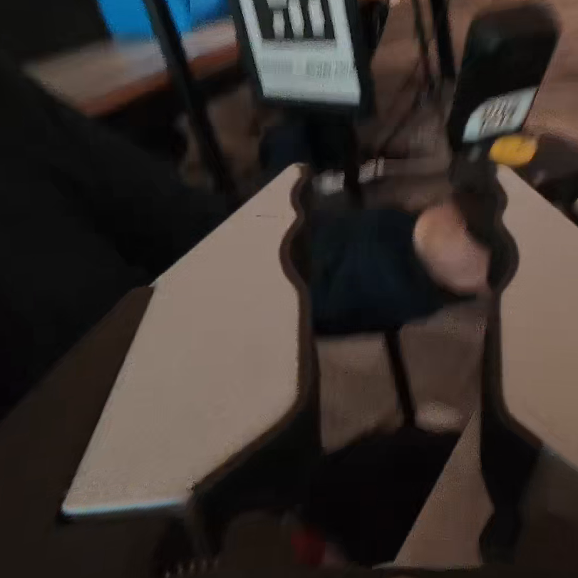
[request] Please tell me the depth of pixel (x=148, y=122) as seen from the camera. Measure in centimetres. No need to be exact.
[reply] 144 centimetres
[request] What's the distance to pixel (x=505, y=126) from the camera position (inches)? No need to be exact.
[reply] 12 inches
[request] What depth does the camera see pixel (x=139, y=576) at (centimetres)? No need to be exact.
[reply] 6 centimetres
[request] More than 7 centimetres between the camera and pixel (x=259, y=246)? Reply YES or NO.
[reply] YES
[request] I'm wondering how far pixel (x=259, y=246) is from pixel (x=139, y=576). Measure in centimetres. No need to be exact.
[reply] 5 centimetres
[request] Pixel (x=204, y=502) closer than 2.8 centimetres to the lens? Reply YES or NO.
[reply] NO
